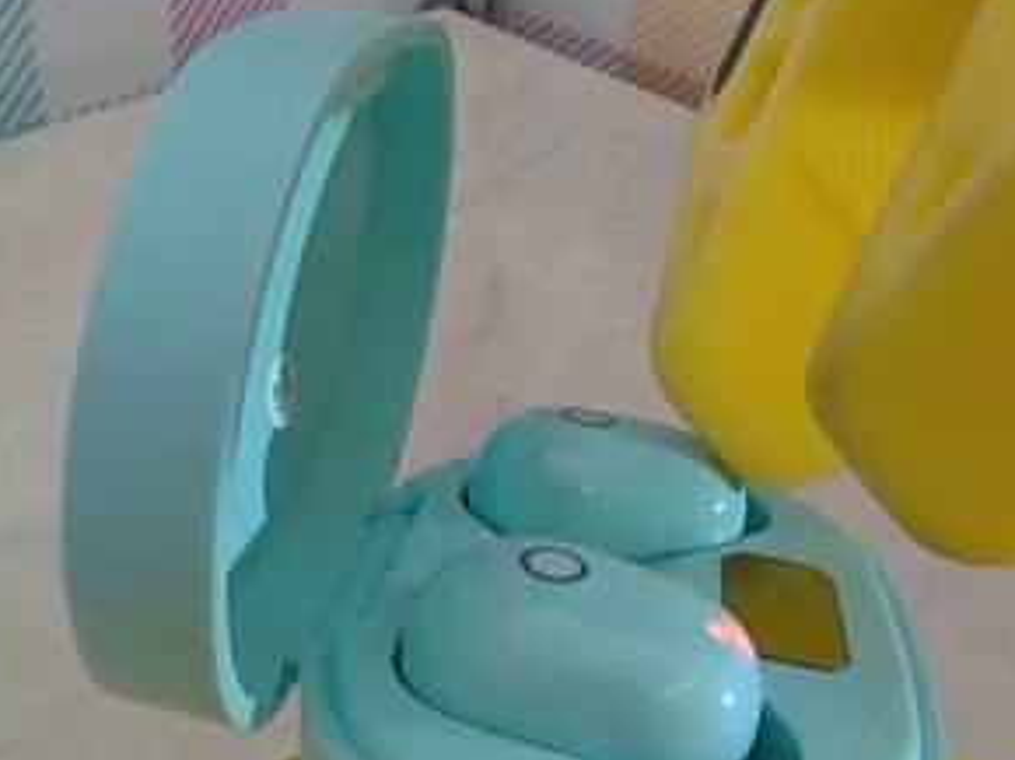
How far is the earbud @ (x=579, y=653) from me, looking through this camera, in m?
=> Around 0.07 m.
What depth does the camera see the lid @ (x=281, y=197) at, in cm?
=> That's 6 cm.
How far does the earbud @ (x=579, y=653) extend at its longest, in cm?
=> Best guess, 2 cm.
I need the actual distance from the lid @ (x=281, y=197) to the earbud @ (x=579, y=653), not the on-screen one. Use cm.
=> 3 cm or so.
